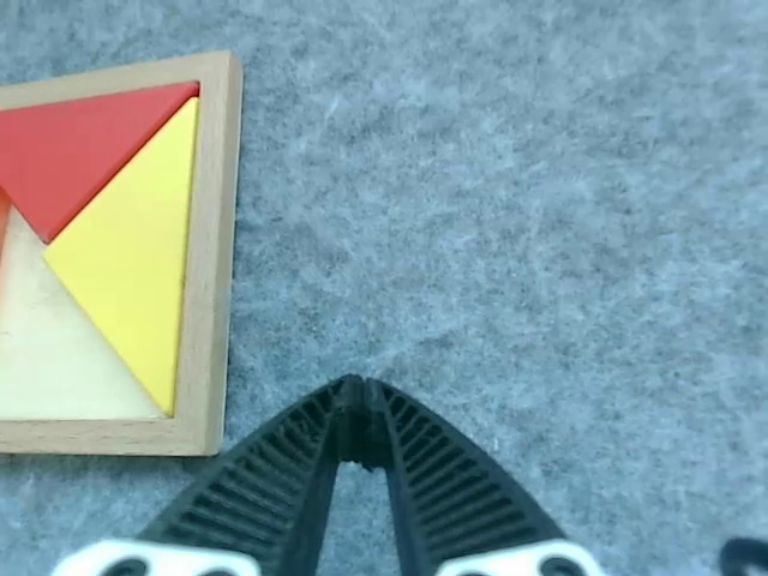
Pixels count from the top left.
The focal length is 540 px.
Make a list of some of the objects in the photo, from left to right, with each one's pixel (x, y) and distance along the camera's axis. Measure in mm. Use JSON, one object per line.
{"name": "orange puzzle piece", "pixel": [5, 207], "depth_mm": 179}
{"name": "red triangle block", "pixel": [55, 157], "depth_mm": 170}
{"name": "wooden puzzle tray", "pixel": [118, 185], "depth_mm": 163}
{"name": "yellow triangle block", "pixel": [121, 259], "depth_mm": 157}
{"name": "black plastic part", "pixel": [267, 498], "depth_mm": 89}

